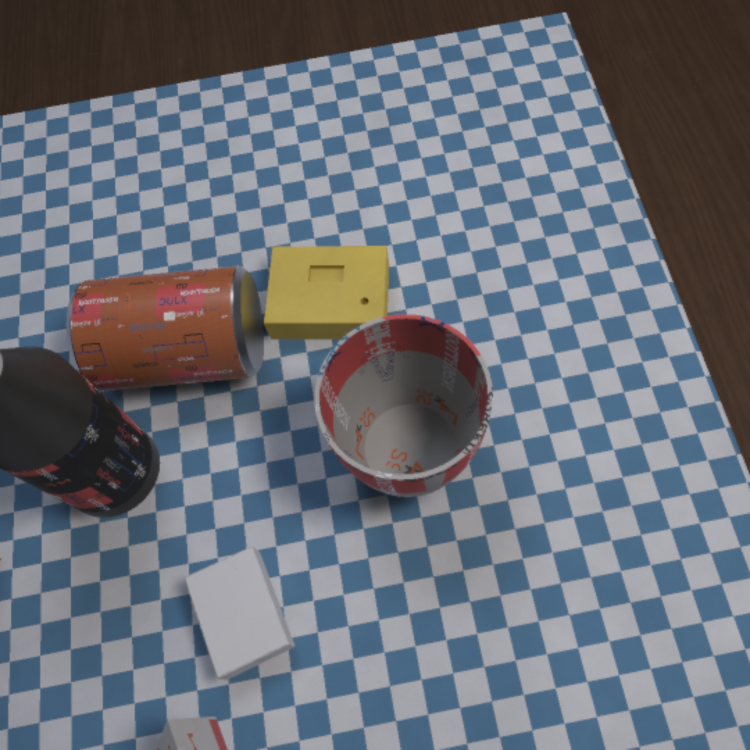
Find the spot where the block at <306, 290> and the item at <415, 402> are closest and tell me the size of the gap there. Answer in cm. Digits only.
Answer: 4.1
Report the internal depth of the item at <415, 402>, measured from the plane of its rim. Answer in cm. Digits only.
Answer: 9.3
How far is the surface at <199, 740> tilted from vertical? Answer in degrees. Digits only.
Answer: 0
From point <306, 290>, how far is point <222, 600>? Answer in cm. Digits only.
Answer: 21.0
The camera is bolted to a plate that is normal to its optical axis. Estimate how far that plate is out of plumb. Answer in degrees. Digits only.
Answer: 66
